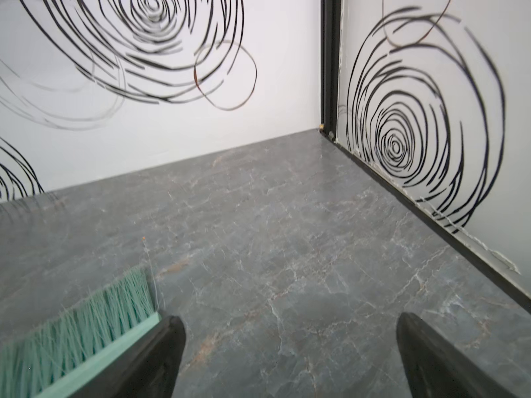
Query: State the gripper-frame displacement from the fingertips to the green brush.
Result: 19.9 cm left, 10.9 cm down and 4.5 cm forward, relative to the hand.
